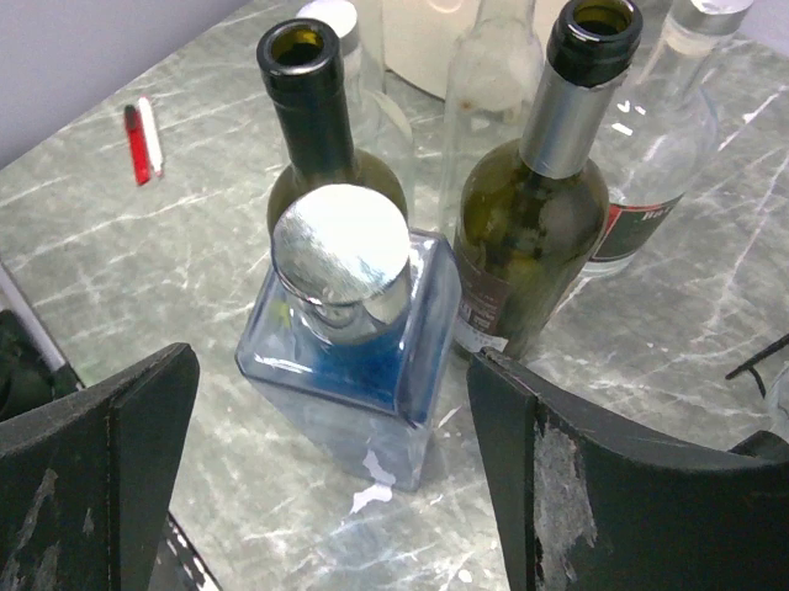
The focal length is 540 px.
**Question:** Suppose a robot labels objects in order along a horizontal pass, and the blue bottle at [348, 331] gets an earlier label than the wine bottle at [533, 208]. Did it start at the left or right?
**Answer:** left

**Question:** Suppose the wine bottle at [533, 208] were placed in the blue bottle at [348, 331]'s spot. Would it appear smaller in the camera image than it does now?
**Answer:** no

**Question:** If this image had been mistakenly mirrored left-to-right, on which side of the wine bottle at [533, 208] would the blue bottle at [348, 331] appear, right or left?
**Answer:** right

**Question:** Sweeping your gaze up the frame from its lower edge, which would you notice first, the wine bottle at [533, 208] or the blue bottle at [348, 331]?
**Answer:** the blue bottle

